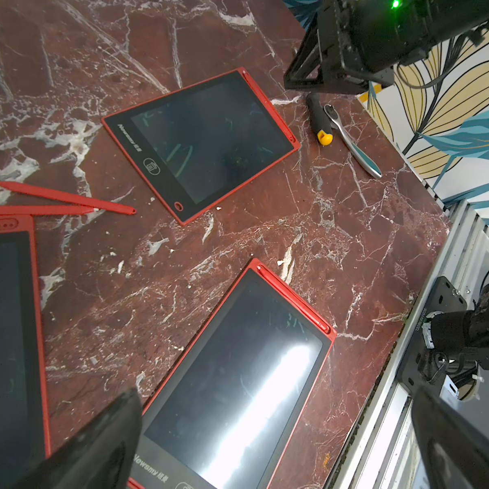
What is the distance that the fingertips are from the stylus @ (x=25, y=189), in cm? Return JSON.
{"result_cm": 30.1}
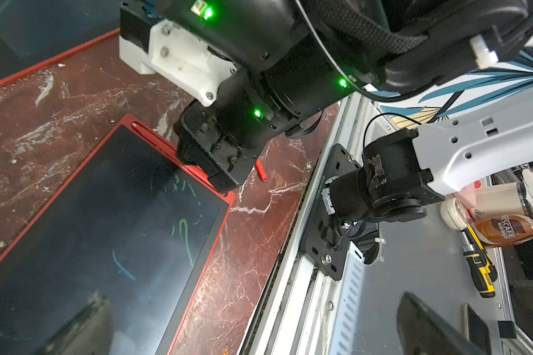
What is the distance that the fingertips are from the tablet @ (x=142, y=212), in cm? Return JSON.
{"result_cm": 20.0}
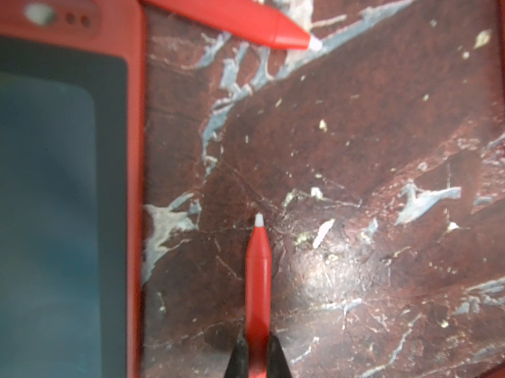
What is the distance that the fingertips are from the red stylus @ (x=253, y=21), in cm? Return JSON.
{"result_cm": 10.5}
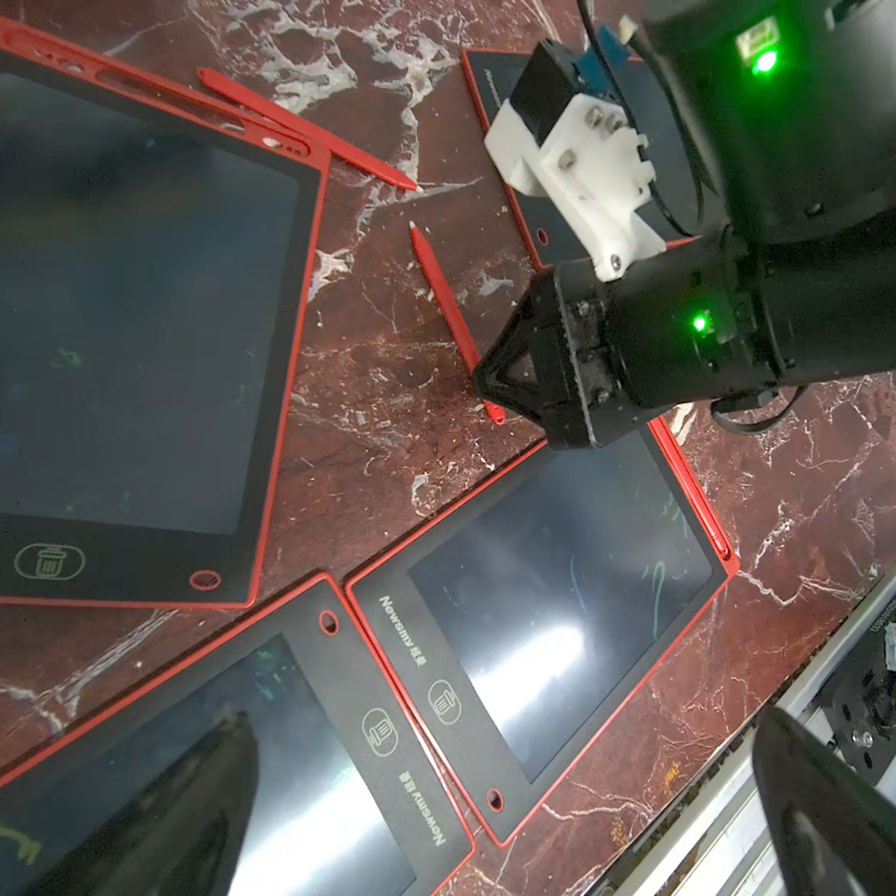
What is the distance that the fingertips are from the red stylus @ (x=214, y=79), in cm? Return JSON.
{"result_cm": 30.7}
